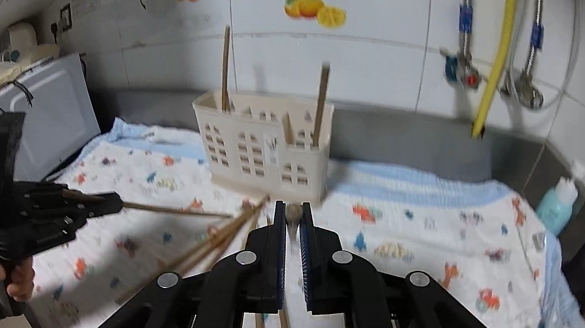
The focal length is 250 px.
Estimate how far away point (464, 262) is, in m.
0.253
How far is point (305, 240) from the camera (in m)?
0.094
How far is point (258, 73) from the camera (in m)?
0.441
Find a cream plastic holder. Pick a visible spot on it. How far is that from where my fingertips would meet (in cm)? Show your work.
Where the fingertips would meet: pixel (291, 215), depth ≈ 12.9 cm
Cream plastic holder: pixel (256, 146), depth ≈ 32.8 cm
Forward = object depth − fingertip depth = 32.8 − 12.9 = 19.9 cm
Right of the fingertips ≈ -4.3 cm
Down from the fingertips ≈ -3.7 cm
Distance = √(forward² + right² + down²) = √(19.9² + (-4.3)² + (-3.7)²) = 20.7 cm
